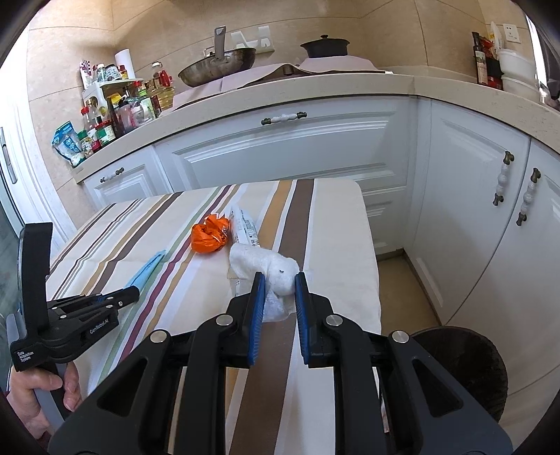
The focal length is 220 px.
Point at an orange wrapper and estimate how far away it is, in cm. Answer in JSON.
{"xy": [209, 236], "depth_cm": 23.6}
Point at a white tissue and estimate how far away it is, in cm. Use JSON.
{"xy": [247, 259], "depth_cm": 14.7}
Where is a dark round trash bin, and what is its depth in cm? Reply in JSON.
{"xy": [448, 340], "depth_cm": 23.7}
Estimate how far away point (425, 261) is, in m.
0.650
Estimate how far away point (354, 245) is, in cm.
21.9
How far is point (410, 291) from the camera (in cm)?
73.9
